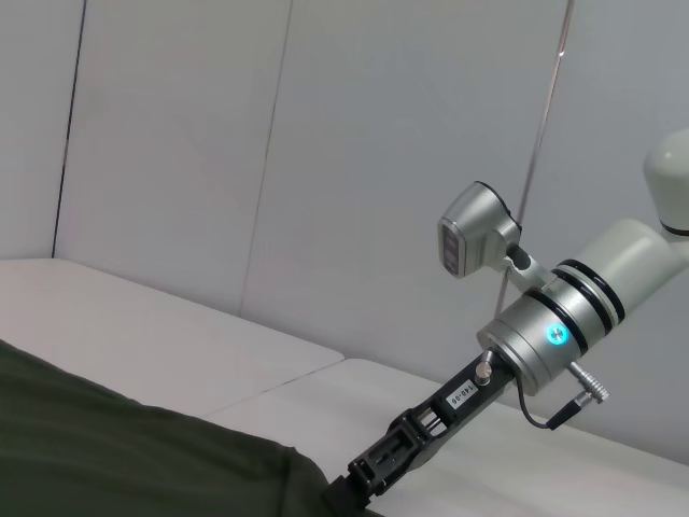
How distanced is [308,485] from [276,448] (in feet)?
0.20

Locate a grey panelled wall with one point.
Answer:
(323, 162)

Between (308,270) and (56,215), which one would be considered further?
(56,215)

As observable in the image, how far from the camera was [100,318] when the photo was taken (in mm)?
878

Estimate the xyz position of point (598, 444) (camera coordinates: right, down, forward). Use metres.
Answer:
(0.299, 0.209, 0.760)

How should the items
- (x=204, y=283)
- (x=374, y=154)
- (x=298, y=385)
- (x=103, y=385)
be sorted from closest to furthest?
(x=103, y=385)
(x=298, y=385)
(x=374, y=154)
(x=204, y=283)

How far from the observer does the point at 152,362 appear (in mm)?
748

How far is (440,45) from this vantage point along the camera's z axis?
0.86m

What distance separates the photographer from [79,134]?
44.73 inches

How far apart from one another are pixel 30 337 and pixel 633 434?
710 mm

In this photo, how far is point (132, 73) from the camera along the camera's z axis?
108.1 centimetres

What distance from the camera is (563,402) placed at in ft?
2.67

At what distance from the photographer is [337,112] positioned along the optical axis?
3.059 feet

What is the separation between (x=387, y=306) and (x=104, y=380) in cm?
39.6

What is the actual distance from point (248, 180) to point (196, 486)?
23.31 inches

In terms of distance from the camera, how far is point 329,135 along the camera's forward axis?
94.0cm

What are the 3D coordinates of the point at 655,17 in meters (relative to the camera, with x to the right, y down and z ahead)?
(0.363, -0.280, 0.756)

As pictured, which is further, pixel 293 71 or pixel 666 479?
pixel 293 71
